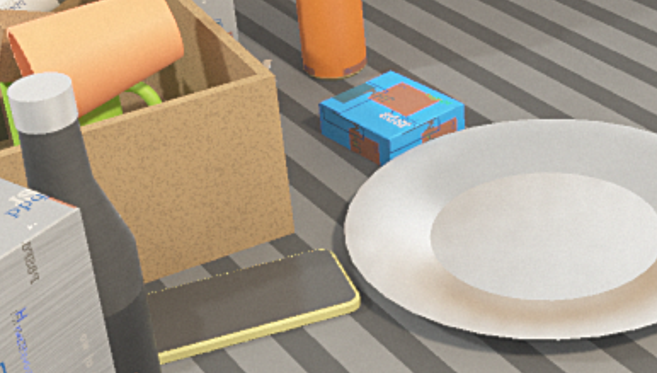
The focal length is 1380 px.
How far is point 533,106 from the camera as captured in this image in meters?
1.064

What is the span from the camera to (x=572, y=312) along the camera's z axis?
81.9cm

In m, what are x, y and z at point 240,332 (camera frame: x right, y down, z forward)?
(-0.053, 0.089, 0.838)

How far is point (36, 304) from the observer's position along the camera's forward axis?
59.8 cm

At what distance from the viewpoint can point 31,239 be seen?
58.6 centimetres

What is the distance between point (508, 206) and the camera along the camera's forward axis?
3.075 ft

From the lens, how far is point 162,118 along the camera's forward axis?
0.860 meters

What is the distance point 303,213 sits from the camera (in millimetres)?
963

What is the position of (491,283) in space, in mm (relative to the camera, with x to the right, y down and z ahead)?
(101, 60, 863)

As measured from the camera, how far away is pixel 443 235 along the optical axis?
91.4 centimetres
